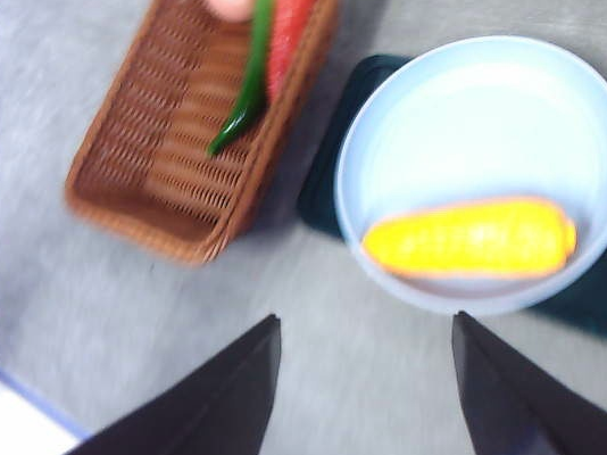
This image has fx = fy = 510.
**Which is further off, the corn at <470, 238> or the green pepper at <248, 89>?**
The more distant is the green pepper.

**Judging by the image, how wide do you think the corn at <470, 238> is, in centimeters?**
5.1 centimeters or so.

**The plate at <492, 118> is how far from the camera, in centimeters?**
37.9 centimeters from the camera.

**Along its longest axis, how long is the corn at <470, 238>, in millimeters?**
around 135 millimeters

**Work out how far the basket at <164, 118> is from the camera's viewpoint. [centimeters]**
Maybe 50.4 centimeters.

